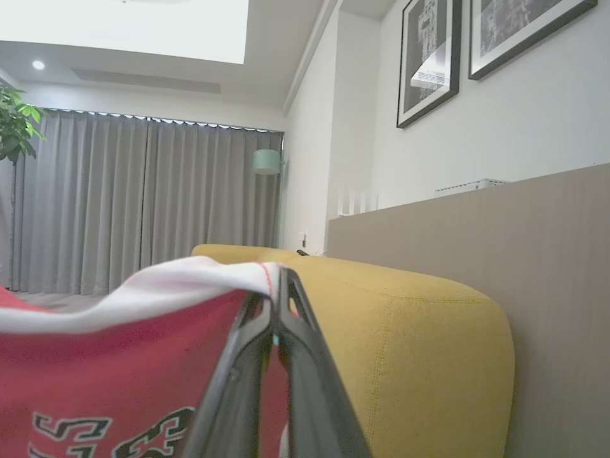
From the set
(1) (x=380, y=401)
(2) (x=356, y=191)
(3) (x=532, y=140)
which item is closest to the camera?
(1) (x=380, y=401)

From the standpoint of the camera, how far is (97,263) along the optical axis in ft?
10.536

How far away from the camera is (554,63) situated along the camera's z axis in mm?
915

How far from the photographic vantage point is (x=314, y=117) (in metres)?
2.389

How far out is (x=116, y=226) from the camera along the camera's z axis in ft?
10.790

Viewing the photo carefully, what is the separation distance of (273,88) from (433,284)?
10.396ft

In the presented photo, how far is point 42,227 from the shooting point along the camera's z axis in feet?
10.153

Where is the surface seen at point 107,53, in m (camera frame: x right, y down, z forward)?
(-1.780, -1.591, 2.740)

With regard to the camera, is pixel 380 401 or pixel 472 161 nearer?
pixel 380 401

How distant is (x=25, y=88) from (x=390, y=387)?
4447mm

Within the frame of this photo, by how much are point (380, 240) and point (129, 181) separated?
3.134 meters

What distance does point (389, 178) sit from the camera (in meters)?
1.750

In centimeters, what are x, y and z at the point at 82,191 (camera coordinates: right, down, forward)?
(-243.4, -41.6, 322.1)

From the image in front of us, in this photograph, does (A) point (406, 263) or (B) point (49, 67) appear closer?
(A) point (406, 263)

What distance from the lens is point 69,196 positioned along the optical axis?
318.5 cm

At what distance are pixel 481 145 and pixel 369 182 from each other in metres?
0.825

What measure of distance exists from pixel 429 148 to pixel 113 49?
2768 millimetres

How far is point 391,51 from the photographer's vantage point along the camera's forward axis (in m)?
1.864

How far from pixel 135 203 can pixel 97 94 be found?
124.5cm

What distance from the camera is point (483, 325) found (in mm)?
578

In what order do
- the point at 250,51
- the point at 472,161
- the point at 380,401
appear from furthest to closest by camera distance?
the point at 250,51, the point at 472,161, the point at 380,401

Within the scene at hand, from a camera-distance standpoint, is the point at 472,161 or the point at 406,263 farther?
the point at 472,161

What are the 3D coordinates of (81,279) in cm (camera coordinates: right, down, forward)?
(-245.0, 54.6, 315.2)
